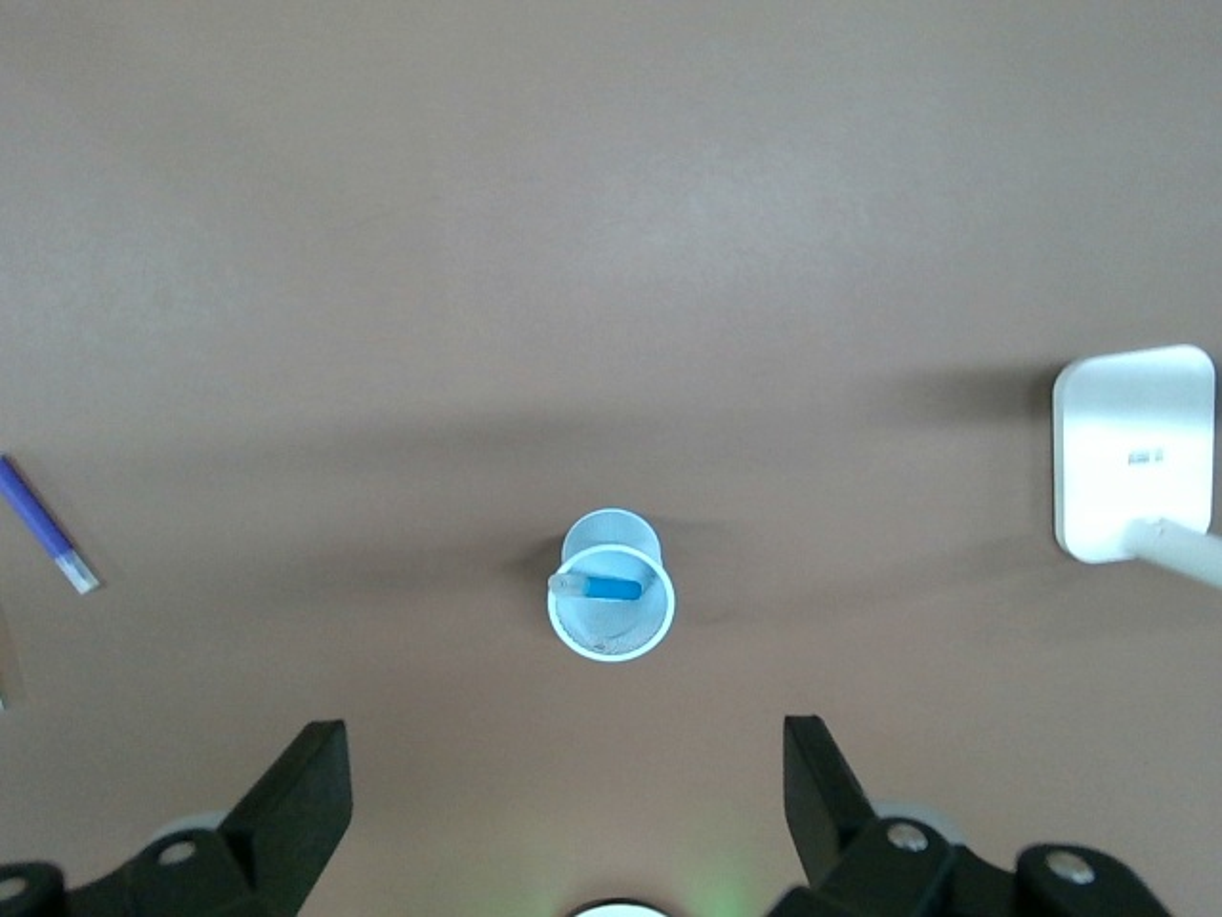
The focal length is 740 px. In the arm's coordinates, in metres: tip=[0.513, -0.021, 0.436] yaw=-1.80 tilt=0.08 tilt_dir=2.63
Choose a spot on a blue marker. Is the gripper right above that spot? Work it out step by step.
Blue marker: at (566, 583)
Spot straight below the gripper: (609, 430)
Gap right in the image ~ -0.030 m
Gap up in the image ~ -0.098 m
Image right, in the arm's axes = (cos(yaw), sin(yaw)) = (cos(-1.80), sin(-1.80)) = (-0.227, -0.974)
Image up, in the arm's axes = (-sin(yaw), cos(yaw)) = (0.974, -0.227)
Move = gap right * image right + gap up * image up = -0.030 * (-0.227, -0.974) + (-0.098) * (0.974, -0.227) = (-0.089, 0.051) m
Goal = tip + move = (0.513, -0.021) + (-0.089, 0.051) = (0.424, 0.030) m
Length of the move = sqrt((-0.089)**2 + 0.051**2) = 0.103 m
Lined up (within 0.02 m)? 0.103 >= 0.02, so no
